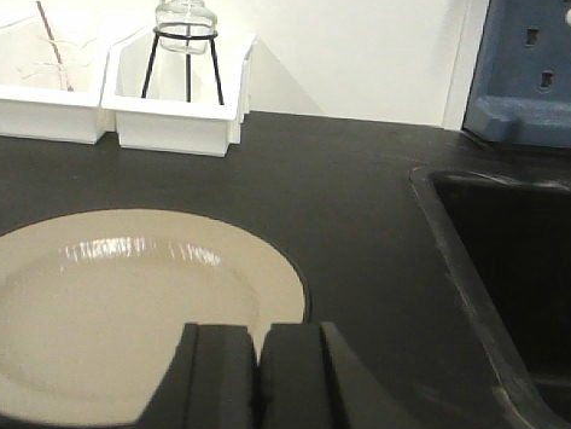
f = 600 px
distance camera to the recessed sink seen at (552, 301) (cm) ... 77.4
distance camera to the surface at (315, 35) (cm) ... 85.8
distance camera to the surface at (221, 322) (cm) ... 36.7
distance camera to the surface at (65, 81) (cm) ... 80.6
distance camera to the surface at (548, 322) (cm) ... 78.6
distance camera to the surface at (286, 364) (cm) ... 10.4
